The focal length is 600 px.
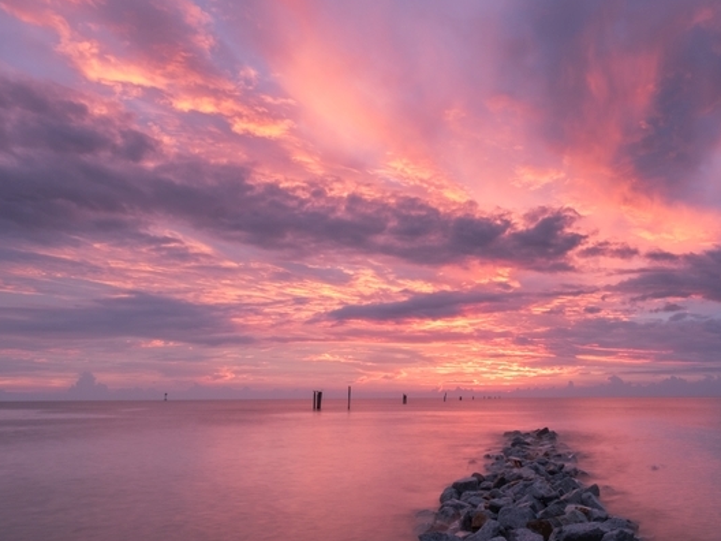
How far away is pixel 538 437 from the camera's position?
109 feet

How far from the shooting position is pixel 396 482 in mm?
18710

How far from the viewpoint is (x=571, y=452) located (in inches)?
1020

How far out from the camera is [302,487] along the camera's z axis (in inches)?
711

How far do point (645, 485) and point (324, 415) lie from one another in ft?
170

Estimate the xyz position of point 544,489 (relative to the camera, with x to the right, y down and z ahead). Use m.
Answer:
(4.54, 5.49, 13.77)

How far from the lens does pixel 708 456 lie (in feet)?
74.6

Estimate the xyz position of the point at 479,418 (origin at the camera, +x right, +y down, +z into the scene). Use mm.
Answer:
(13597, 16989, 64563)

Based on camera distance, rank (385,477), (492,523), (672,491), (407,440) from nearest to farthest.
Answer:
(492,523)
(672,491)
(385,477)
(407,440)

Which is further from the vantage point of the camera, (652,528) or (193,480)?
(193,480)

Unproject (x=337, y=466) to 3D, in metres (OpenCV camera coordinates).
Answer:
(-0.66, 7.49, 22.63)

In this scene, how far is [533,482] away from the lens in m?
14.7

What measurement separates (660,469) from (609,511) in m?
8.51

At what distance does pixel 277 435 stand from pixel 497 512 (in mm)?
27773

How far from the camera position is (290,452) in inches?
1089

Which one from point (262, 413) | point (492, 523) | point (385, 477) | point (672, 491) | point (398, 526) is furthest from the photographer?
point (262, 413)

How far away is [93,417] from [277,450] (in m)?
52.3

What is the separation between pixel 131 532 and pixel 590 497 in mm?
9711

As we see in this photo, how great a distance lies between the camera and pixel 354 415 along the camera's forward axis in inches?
2601

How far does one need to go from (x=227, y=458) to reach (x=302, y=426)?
21830 millimetres

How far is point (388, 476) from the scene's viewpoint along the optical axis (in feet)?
66.0

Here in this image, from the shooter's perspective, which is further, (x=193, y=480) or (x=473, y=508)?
(x=193, y=480)

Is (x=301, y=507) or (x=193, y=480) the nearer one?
(x=301, y=507)
